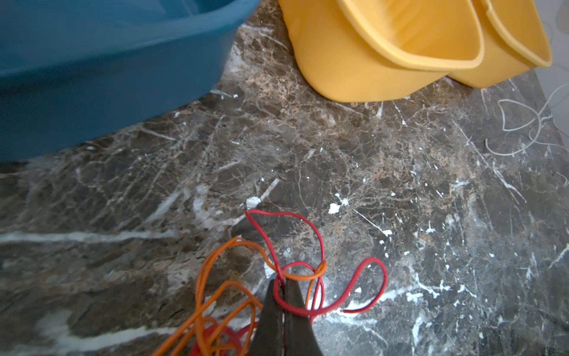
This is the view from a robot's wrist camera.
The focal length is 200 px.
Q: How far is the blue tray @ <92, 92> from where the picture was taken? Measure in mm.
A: 64 millimetres.
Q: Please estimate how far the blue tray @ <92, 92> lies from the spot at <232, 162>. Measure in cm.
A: 7.2 centimetres.
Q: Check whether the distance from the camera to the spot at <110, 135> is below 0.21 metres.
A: Yes.
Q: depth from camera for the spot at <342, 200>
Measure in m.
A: 0.157 metres.
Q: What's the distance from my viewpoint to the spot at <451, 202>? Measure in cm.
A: 21.4 centimetres.
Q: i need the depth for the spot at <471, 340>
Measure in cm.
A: 18.3 centimetres.
